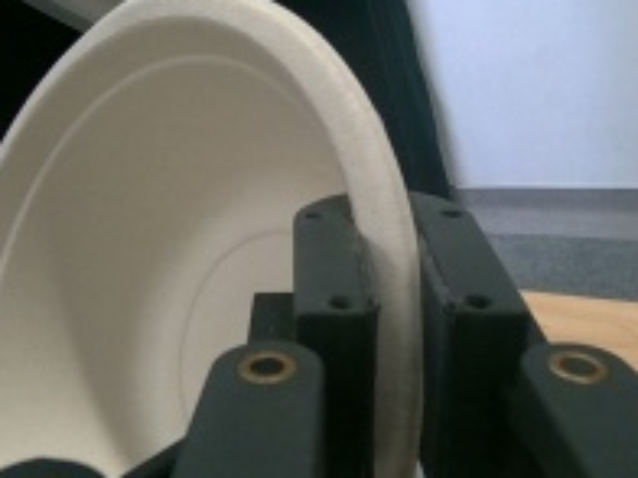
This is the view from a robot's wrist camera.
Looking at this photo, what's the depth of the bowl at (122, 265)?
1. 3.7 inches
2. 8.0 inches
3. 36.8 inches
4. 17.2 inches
2. 8.0 inches
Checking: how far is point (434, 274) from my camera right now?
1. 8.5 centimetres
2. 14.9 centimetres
1. 8.5 centimetres
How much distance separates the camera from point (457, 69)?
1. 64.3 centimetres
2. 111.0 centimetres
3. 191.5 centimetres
3. 191.5 centimetres
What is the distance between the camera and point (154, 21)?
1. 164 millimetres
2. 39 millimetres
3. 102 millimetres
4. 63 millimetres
1. 164 millimetres
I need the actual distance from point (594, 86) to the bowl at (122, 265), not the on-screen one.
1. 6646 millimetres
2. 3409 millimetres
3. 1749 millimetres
3. 1749 millimetres
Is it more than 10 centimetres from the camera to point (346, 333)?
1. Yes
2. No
2. No
